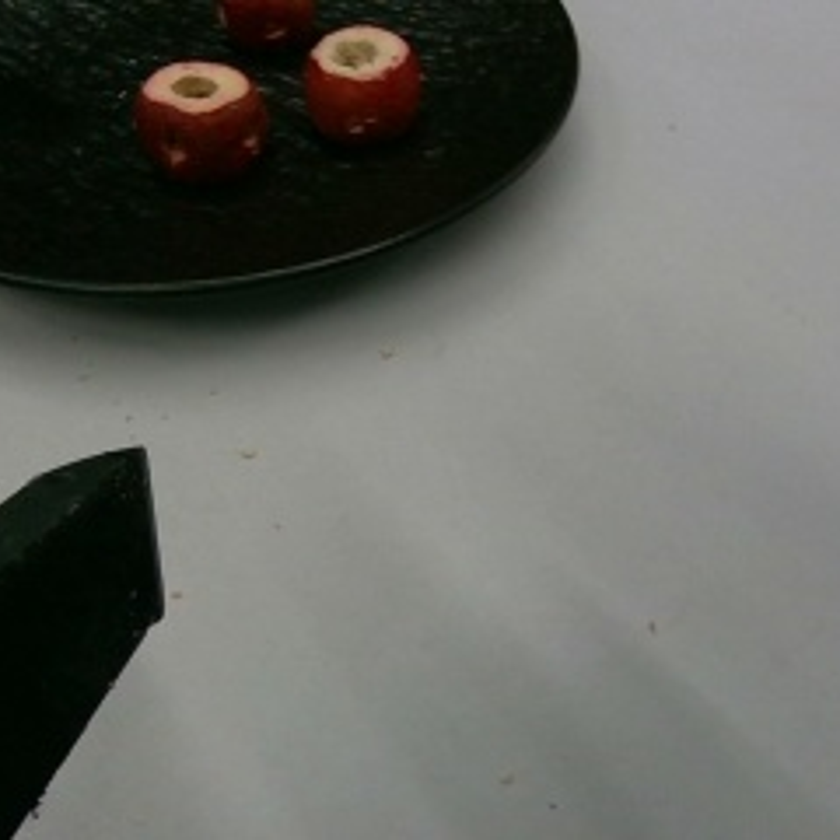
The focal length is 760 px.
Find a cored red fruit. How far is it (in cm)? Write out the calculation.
Pixel: (362, 71)
Endpoints: (306, 84), (421, 84)
Apparent span = 421 − 306 = 115 px
Real span ≈ 2.9 cm
Distance from the camera = focal length × real span ÷ apparent span = 760 × 2.9 ÷ 115 = 19.2 cm
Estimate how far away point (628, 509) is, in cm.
15.3
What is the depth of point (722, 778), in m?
0.124
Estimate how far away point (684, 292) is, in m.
0.191
